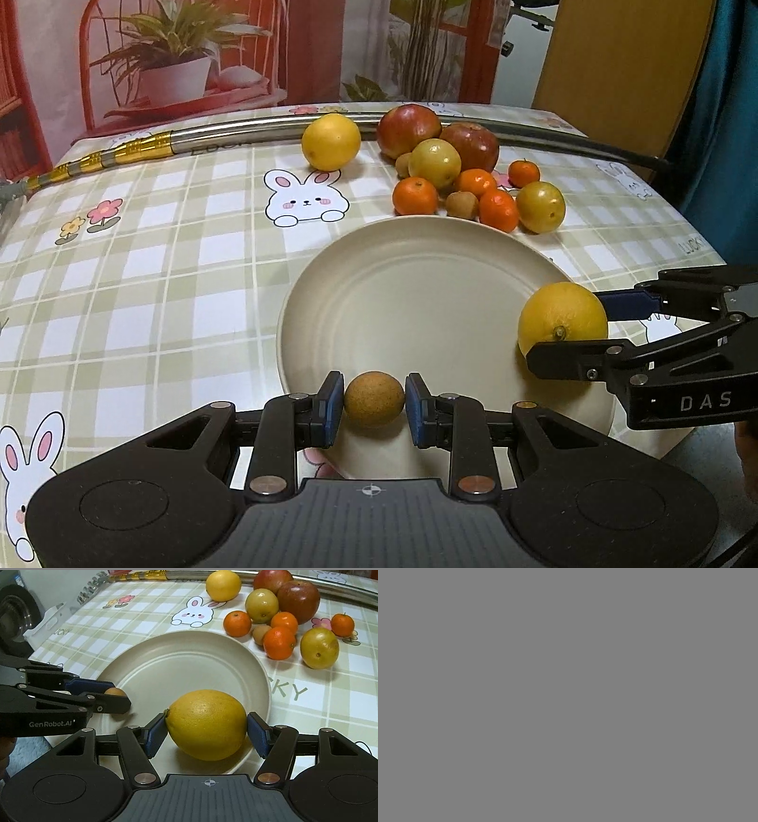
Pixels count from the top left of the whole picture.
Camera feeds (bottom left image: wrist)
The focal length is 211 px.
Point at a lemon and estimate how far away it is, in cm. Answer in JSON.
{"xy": [207, 724], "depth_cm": 12.2}
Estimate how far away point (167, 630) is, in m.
0.32
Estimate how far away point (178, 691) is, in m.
0.23
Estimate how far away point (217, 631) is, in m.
0.30
